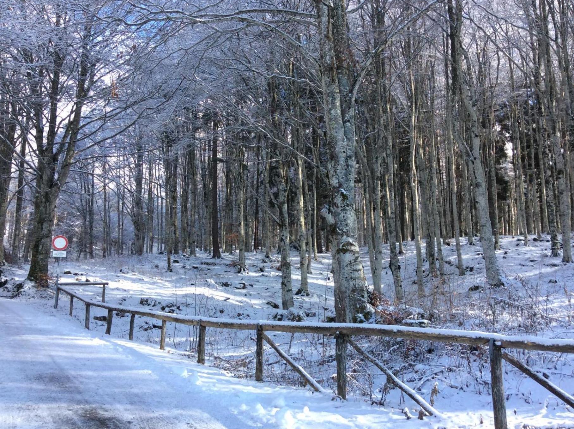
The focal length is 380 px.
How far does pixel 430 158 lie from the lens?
20333 millimetres

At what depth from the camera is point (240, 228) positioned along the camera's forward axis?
2328cm

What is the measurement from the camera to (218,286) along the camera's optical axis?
19.2 metres

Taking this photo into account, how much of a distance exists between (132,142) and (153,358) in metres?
13.1

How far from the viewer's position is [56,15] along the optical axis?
26.9 feet

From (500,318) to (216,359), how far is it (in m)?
5.64

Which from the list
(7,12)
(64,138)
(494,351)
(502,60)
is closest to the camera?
(494,351)

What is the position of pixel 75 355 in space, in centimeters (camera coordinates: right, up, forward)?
(-385, -257, 708)

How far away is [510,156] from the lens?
3350 centimetres

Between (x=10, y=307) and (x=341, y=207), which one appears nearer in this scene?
(x=341, y=207)

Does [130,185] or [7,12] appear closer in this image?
[7,12]

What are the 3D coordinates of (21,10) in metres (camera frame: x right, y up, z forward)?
(-6.85, 5.25, 10.04)

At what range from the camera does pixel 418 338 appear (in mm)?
4160

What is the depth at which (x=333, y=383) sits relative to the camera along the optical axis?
5902mm

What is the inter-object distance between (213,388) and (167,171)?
1005 inches

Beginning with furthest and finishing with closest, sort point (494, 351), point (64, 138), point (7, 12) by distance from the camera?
point (64, 138)
point (7, 12)
point (494, 351)

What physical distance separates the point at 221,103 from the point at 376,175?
21.2 ft

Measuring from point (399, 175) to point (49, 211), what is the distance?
80.9ft

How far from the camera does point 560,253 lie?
18359 mm

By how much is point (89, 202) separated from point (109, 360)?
39.9 metres

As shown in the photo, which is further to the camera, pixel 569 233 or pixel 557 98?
pixel 557 98

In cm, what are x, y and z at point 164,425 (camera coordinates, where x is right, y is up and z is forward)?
(-128, -219, 403)

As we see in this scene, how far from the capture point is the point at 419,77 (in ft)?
54.0
